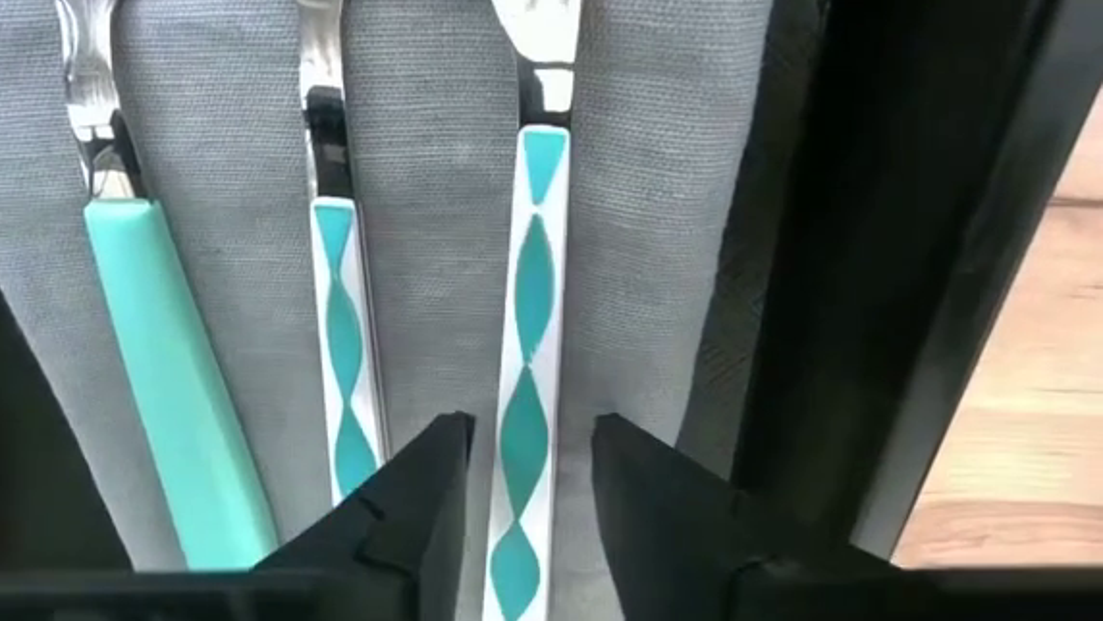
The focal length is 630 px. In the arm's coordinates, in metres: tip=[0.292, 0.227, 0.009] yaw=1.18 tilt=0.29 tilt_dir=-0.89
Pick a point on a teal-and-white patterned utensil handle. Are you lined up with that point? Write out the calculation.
Teal-and-white patterned utensil handle: pixel (342, 286)
Where the gripper would land: (544, 440)
Offset right in the image ≈ -0.034 m
Offset up in the image ≈ 0.028 m
Image right, in the arm's axes = (cos(yaw), sin(yaw)) = (cos(1.18), sin(1.18)) = (0.381, 0.925)
Image up, in the arm's axes = (-sin(yaw), cos(yaw)) = (-0.925, 0.381)
Move = offset right × image right + offset up × image up = -0.034 × (0.381, 0.925) + 0.028 × (-0.925, 0.381) = (-0.039, -0.021) m
Target = tip + move = (0.292, 0.227) + (-0.039, -0.021) = (0.253, 0.206) m
Length of the move = √((-0.039)² + (-0.021)²) = 0.044 m
Lined up (within 0.02 m)? 0.044 ≥ 0.02, so no
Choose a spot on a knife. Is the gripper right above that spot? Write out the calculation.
Knife: pixel (197, 440)
Where the gripper would land: (544, 440)
Offset right in the image ≈ -0.065 m
Offset up in the image ≈ -0.004 m
Image right, in the arm's axes = (cos(yaw), sin(yaw)) = (cos(1.18), sin(1.18)) = (0.381, 0.925)
Image up, in the arm's axes = (-sin(yaw), cos(yaw)) = (-0.925, 0.381)
Move = offset right × image right + offset up × image up = -0.065 × (0.381, 0.925) + (-0.004) × (-0.925, 0.381) = (-0.021, -0.062) m
Target = tip + move = (0.292, 0.227) + (-0.021, -0.062) = (0.271, 0.165) m
Length of the move = √((-0.021)² + (-0.062)²) = 0.065 m
Lined up (within 0.02 m)? 0.065 ≥ 0.02, so no
